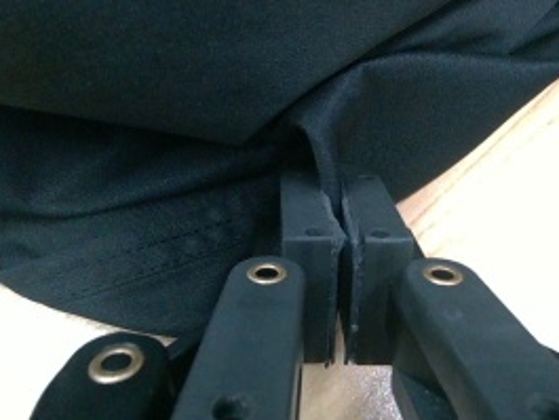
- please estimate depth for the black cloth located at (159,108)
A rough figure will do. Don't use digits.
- ninety-one millimetres
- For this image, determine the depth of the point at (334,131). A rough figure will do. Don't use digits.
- ninety-four millimetres
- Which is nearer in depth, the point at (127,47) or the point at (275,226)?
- the point at (127,47)
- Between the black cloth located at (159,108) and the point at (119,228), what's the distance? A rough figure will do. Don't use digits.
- twenty-nine millimetres
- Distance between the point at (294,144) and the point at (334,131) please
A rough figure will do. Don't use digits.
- fourteen millimetres
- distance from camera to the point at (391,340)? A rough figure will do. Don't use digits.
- seventy-eight millimetres
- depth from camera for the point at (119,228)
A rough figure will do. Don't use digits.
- one hundred two millimetres
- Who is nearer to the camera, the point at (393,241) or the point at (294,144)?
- the point at (393,241)
